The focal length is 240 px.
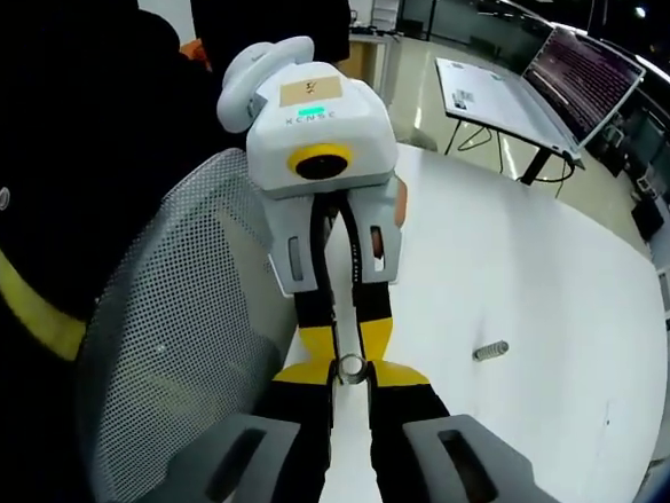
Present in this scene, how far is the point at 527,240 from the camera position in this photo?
12.53 inches

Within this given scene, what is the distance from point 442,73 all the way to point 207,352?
23.17 inches

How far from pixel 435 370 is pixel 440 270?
0.423 feet

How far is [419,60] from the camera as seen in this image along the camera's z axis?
2225 mm

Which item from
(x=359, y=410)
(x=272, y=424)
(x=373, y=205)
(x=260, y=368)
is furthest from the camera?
(x=260, y=368)

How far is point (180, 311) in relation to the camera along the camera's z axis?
16.3 centimetres

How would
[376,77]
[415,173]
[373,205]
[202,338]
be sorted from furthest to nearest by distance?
[376,77], [415,173], [202,338], [373,205]

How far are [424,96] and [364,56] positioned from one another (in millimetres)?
1109

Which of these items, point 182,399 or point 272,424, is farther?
point 182,399

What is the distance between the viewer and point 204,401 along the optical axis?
17.2 centimetres

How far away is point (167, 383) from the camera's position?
5.66 inches

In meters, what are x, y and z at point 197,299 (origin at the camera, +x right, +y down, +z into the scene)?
(-0.116, 0.040, 0.178)

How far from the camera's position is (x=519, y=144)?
182.6cm

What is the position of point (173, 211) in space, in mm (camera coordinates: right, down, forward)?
(-124, -31, 154)

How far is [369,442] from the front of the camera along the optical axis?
0.194 metres

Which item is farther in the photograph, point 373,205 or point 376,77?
point 376,77

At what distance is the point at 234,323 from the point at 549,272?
1.512 ft

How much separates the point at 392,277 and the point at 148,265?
17.5 cm

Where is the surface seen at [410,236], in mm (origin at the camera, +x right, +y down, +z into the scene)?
(104, -21, 324)

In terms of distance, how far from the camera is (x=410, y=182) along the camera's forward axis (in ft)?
1.247

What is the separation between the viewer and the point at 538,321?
0.247 m

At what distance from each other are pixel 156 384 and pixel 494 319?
374 mm

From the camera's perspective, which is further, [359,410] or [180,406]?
[359,410]
